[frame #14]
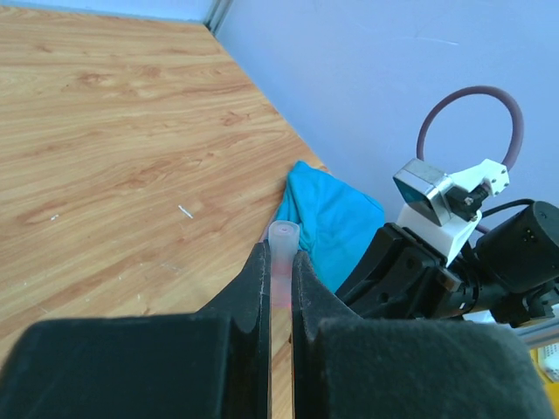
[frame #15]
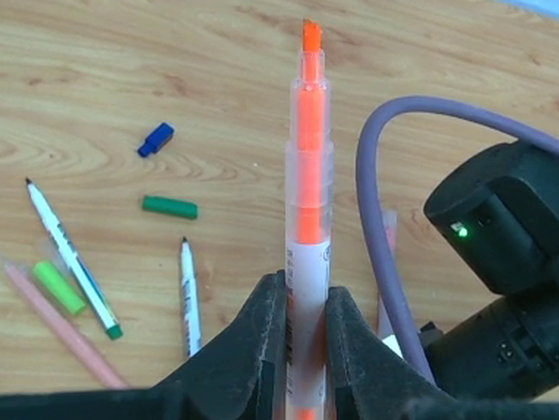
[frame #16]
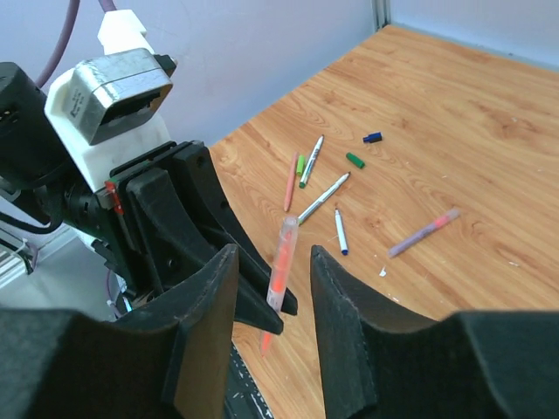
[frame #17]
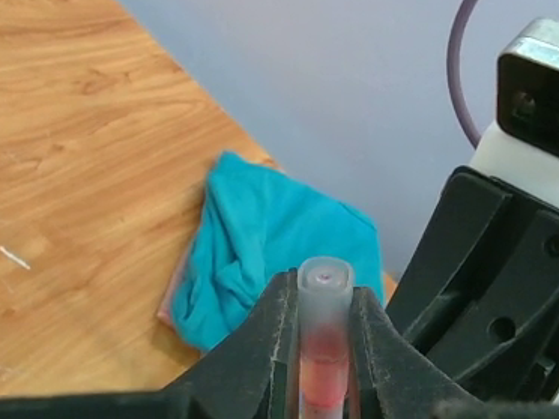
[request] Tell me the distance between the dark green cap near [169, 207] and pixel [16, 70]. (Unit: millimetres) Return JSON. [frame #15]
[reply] {"answer_mm": 168}
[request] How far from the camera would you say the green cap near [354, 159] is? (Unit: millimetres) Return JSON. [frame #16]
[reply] {"answer_mm": 602}
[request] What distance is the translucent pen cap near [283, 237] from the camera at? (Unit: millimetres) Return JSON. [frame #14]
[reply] {"answer_mm": 133}
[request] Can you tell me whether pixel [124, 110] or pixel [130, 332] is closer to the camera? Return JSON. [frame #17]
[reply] {"answer": "pixel [130, 332]"}
